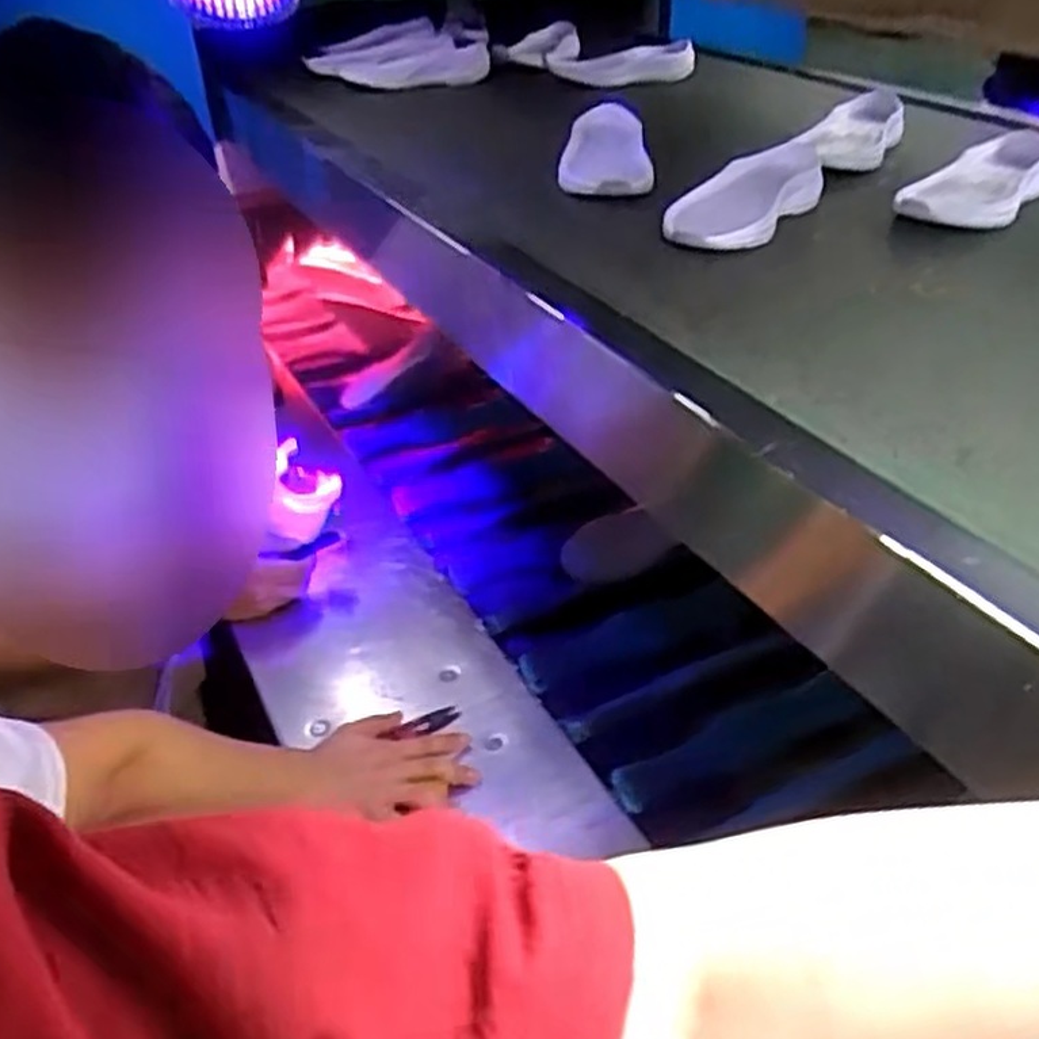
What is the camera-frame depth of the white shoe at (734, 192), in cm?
86.5
